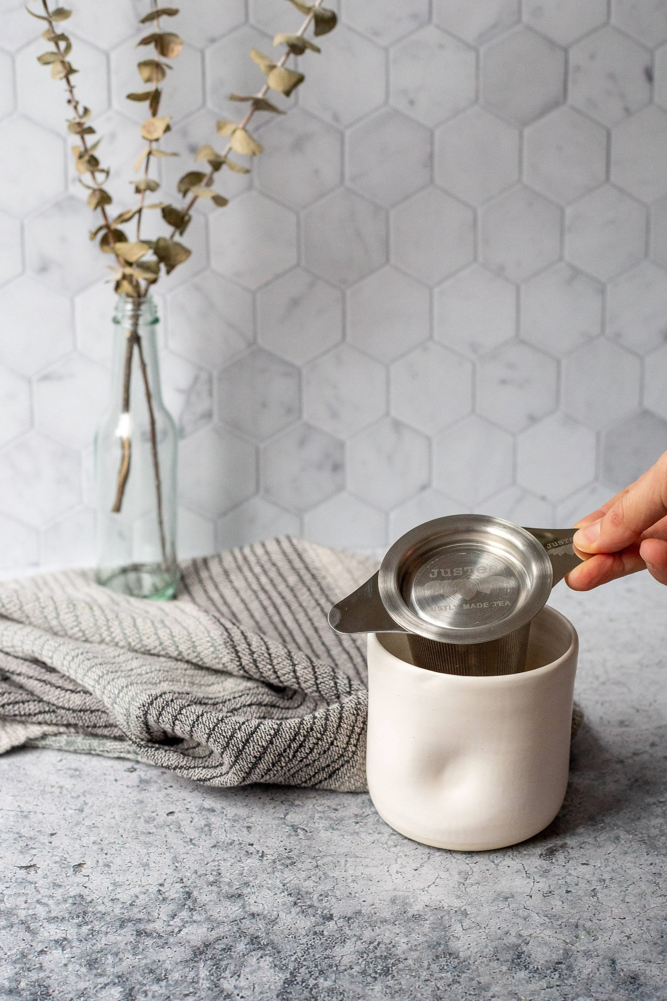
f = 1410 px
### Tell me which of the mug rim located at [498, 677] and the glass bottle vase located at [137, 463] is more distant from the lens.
The glass bottle vase.

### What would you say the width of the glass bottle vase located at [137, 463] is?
~0.053m.

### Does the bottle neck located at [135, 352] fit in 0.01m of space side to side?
No.

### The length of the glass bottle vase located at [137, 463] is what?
~0.196m.

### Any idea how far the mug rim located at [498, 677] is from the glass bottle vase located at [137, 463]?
~0.387m.

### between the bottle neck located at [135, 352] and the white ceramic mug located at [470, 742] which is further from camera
The bottle neck.

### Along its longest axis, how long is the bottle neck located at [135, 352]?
~0.070m.

